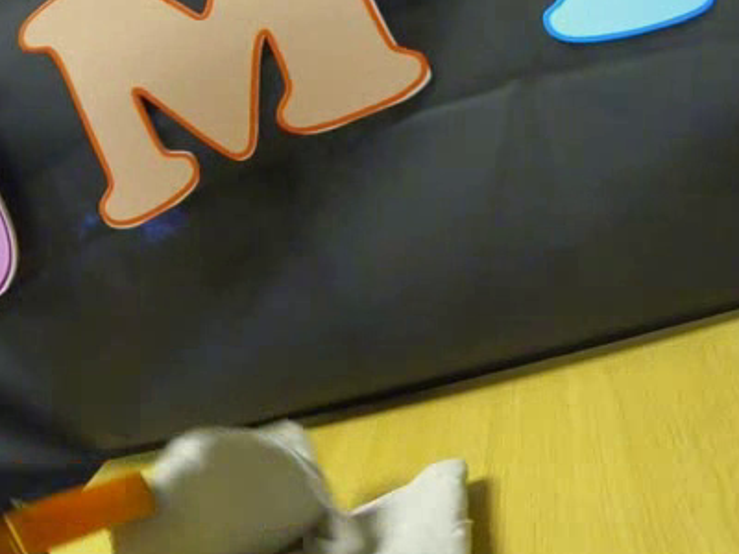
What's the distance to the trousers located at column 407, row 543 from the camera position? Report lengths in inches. 15.4
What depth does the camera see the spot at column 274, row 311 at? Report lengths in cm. 65.2
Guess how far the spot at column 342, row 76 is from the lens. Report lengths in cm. 55.3
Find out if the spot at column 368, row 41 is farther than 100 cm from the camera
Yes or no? No
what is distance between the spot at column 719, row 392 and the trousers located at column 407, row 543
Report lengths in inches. 12.0
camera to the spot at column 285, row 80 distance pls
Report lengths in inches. 22.1
